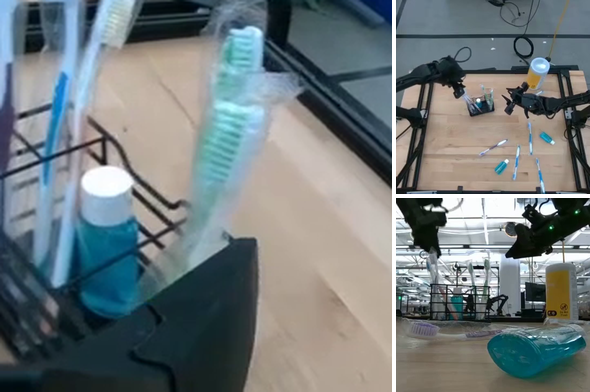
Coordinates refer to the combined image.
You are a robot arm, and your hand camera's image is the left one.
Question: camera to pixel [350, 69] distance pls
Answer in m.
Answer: 2.390m

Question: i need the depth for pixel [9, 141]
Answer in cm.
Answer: 27.3cm

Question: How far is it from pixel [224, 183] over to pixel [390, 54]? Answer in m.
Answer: 2.687m

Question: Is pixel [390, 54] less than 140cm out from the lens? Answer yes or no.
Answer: No

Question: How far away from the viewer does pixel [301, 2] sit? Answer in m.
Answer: 2.844m

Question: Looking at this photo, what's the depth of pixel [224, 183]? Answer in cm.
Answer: 16.4cm

